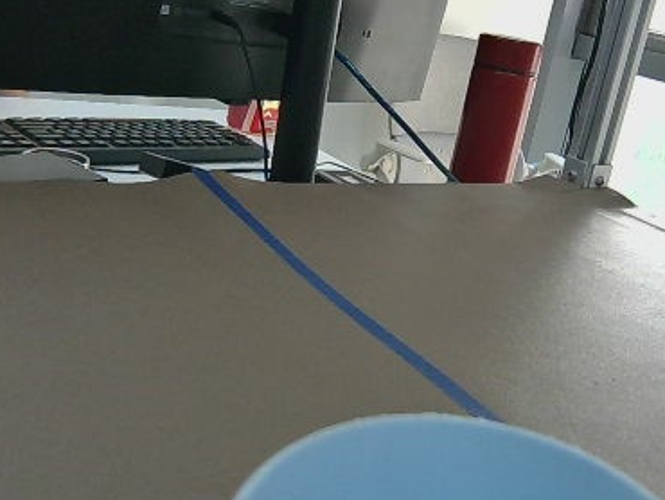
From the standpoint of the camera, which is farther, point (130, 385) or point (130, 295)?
point (130, 295)

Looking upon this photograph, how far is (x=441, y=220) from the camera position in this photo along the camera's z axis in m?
0.607

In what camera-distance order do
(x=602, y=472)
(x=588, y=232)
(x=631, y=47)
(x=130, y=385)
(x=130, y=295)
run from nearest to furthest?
1. (x=602, y=472)
2. (x=130, y=385)
3. (x=130, y=295)
4. (x=588, y=232)
5. (x=631, y=47)

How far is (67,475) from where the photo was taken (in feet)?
0.878

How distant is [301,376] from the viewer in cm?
35.3

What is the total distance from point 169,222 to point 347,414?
0.218 metres

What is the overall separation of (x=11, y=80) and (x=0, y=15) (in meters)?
0.047

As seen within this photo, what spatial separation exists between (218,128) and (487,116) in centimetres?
43.8

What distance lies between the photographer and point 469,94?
30.85 inches

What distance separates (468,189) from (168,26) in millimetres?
280

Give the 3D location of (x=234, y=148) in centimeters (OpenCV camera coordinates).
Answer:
(-12.1, -12.7, 103.2)

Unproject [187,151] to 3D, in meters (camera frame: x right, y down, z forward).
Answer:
(-0.170, -0.116, 0.979)

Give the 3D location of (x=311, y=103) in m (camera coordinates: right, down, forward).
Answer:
(-0.017, -0.120, 0.677)

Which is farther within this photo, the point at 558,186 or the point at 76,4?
the point at 558,186

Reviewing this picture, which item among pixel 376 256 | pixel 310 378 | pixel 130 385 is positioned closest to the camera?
pixel 130 385

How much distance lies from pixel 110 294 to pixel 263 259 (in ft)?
0.326

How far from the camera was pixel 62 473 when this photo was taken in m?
0.268

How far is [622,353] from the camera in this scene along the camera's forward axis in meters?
0.435

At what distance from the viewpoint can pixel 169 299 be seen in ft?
1.320

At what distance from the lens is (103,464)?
0.275 metres

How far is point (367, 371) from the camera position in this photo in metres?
0.367

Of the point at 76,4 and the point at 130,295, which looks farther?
the point at 76,4

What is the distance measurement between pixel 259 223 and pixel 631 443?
10.55 inches
